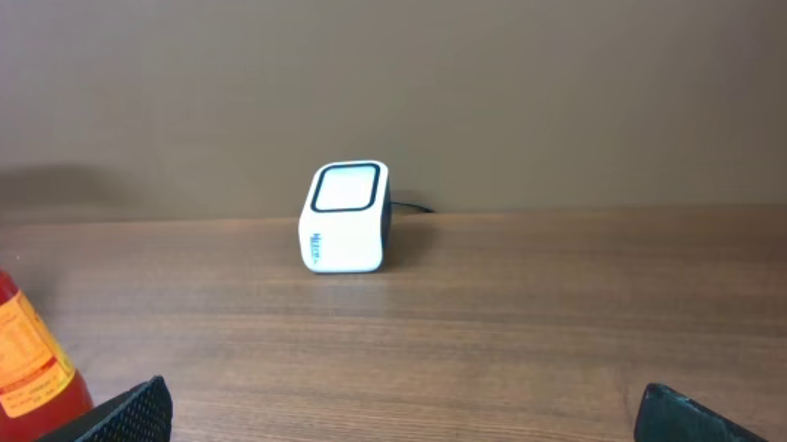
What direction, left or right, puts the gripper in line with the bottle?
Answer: Left
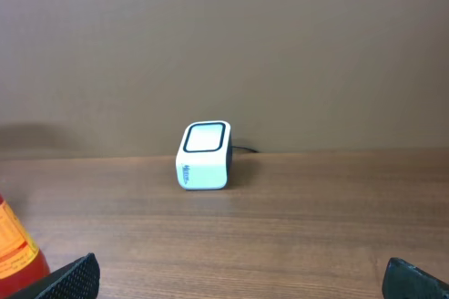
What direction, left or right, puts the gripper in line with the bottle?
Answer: Left
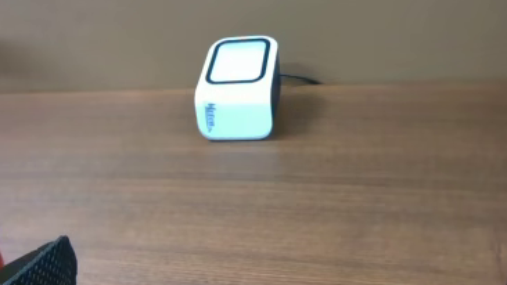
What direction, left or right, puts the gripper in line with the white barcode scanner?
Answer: Left
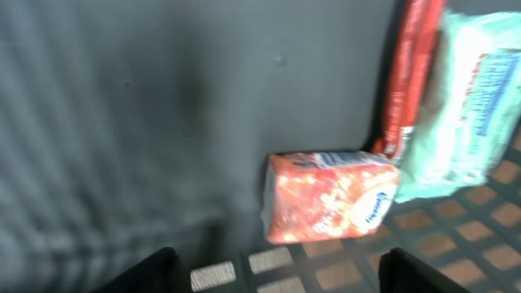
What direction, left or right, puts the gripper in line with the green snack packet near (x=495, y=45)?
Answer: Right
